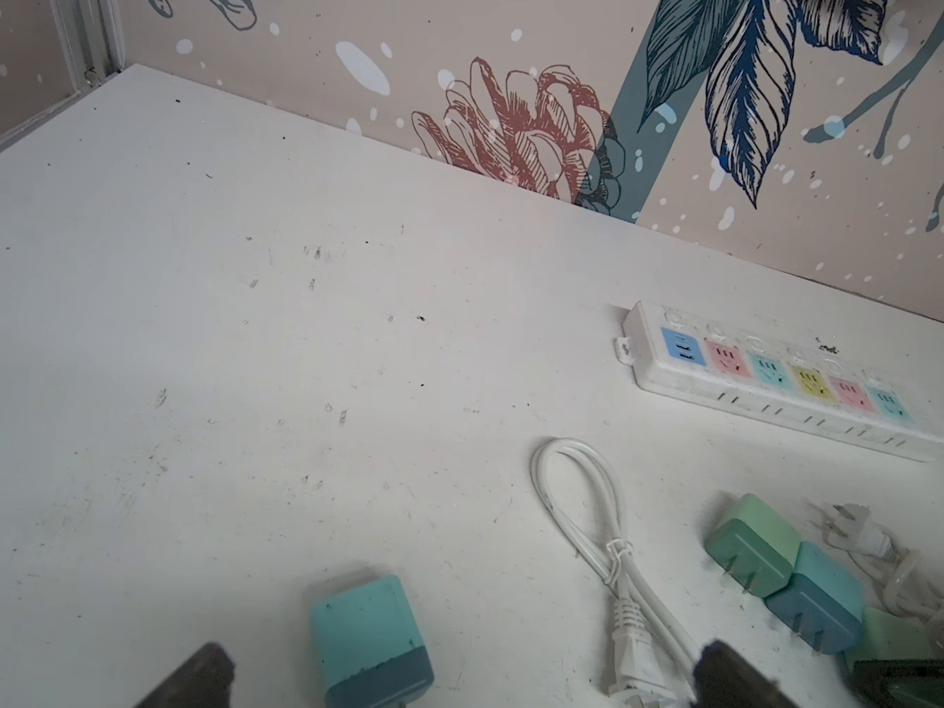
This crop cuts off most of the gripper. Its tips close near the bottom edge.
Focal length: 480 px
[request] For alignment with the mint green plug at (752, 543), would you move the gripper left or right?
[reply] right
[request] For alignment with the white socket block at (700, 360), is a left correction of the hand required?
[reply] nope
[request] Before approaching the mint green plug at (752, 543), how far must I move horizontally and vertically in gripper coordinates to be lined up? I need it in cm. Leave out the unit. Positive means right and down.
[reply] (17.8, 11.6)
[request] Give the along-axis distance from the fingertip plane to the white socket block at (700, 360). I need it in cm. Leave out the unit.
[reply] 29.0
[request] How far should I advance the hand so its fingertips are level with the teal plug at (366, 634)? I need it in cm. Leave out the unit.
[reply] 7.3
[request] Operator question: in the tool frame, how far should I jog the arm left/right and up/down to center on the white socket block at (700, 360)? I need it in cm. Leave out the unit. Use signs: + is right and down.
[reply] (19.8, 6.3)
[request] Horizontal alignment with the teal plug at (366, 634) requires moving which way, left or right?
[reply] left
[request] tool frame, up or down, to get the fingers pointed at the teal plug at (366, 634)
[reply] down
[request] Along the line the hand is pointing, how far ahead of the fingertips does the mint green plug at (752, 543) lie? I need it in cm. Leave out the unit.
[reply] 15.4
